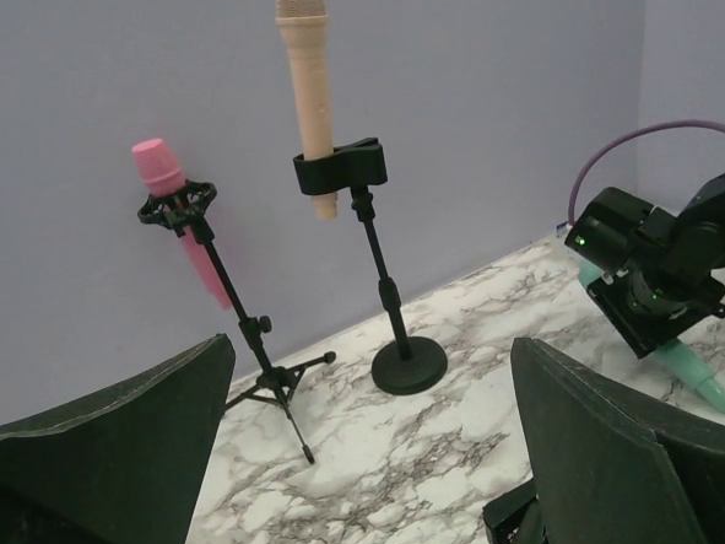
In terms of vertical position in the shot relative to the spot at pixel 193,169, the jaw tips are further down.
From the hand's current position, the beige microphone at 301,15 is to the left.
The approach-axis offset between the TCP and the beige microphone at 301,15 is 39 centimeters.
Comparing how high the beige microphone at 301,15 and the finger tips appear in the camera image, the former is higher.
